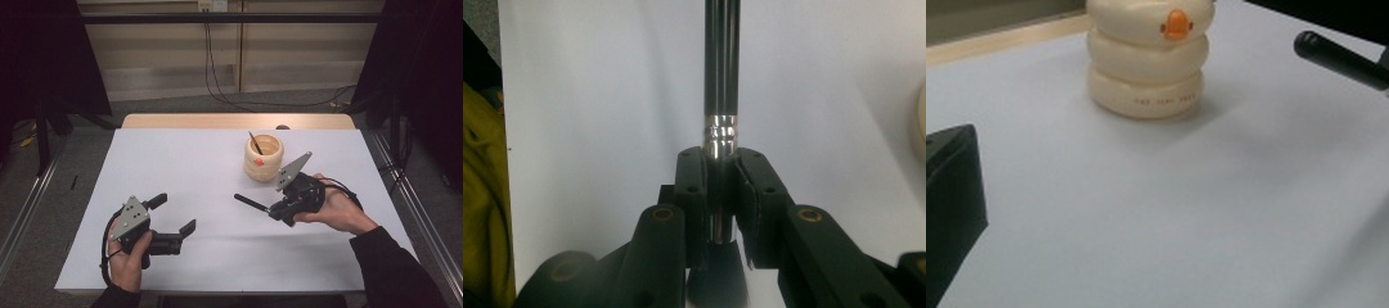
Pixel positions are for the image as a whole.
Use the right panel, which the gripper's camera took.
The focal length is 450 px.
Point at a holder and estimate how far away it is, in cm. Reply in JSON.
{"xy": [1148, 48], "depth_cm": 33.9}
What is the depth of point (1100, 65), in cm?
35.9
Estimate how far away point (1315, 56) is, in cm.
18.8
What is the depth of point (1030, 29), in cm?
59.0
